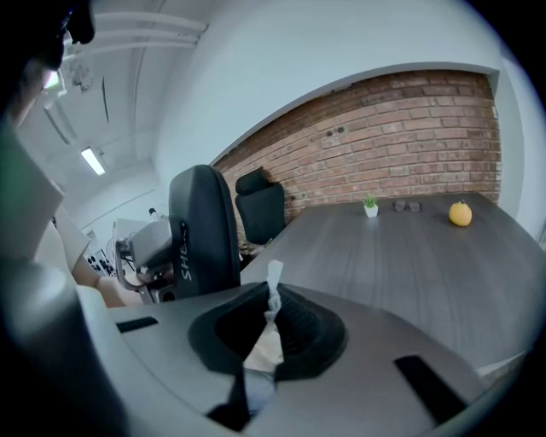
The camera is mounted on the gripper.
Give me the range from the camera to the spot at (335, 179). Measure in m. 0.748 m
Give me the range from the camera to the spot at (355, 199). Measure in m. 0.731 m
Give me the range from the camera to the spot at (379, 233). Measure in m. 0.407 m
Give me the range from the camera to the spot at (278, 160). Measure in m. 0.908 m
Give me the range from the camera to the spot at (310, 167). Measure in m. 0.805 m
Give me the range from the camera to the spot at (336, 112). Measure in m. 0.556 m
